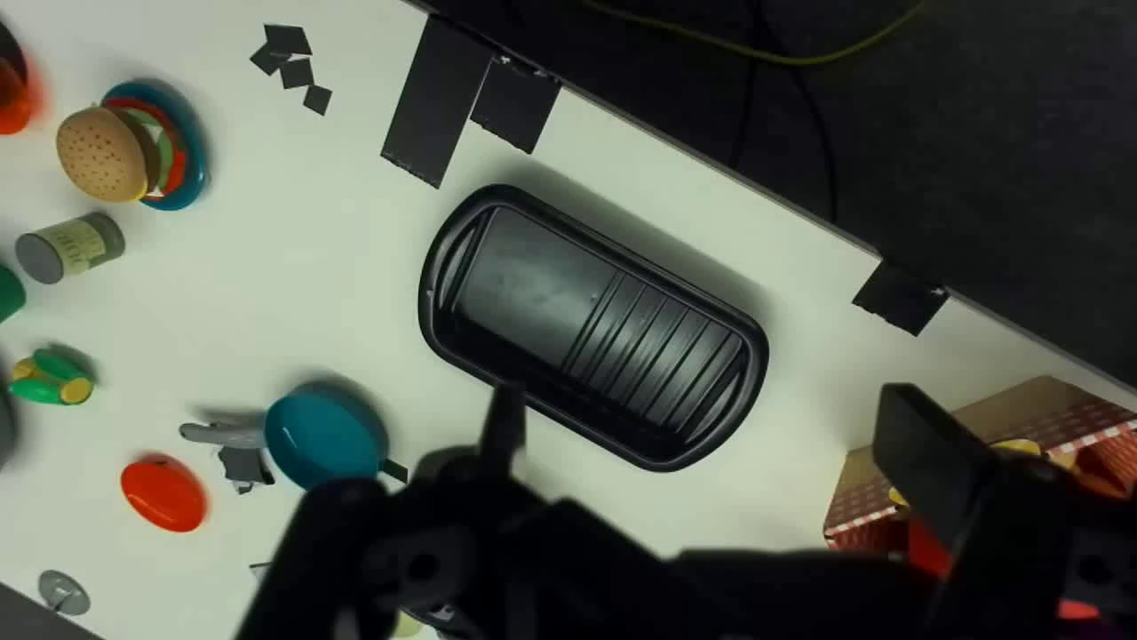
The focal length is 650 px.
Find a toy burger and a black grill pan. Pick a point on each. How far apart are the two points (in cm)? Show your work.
Toy burger: at (116, 150), depth ≈ 46.0 cm
Black grill pan: at (590, 325), depth ≈ 49.5 cm
Difference in the image plane ≈ 35.7 cm
Depth difference = 49.5 − 46.0 = 3.5 cm
Total distance = √(difference in the image plane² + depth difference²) = √(35.7² + 3.5²) = 35.9 cm
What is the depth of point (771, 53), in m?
1.093
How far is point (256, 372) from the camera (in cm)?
59.8
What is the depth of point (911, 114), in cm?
108.3
